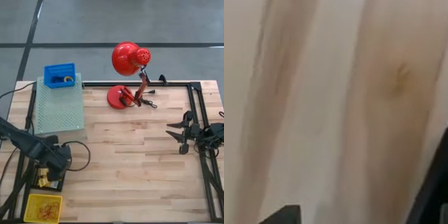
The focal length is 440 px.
Estimate how far from the lens the surface at (254, 206) is.
=> 8.9 inches
Does the surface at (393, 115) sit beyond the 6 inches mark from the camera?
=> Yes
Let me know the depth of the surface at (320, 93).
=> 8.4 inches
depth from camera for the surface at (318, 3)
=> 8.1 inches
Depth estimate for the surface at (429, 105), please.
=> 8.3 inches
How far does the surface at (261, 194) lie from the point of view of this shot?
=> 8.8 inches
